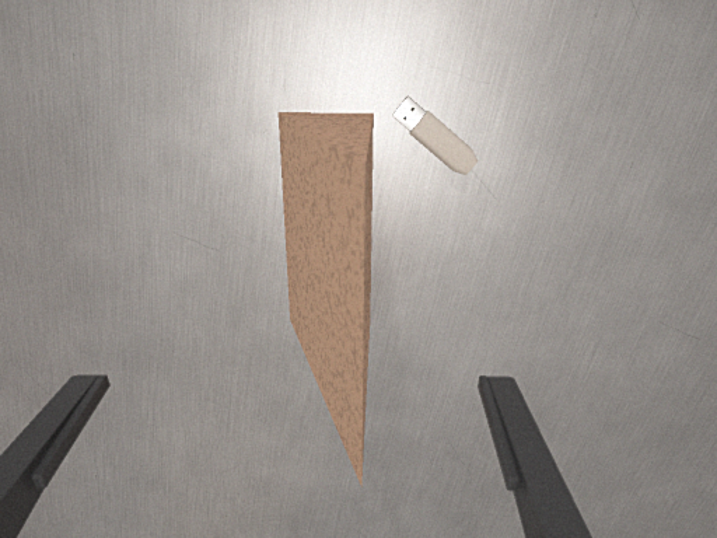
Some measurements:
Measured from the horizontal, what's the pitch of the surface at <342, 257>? About 69 degrees
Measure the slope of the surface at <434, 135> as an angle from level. About 1 degree
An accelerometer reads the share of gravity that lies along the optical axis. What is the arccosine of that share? About 24 degrees
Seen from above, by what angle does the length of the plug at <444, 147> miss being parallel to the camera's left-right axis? About 39 degrees
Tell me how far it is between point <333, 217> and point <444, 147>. About 10 cm
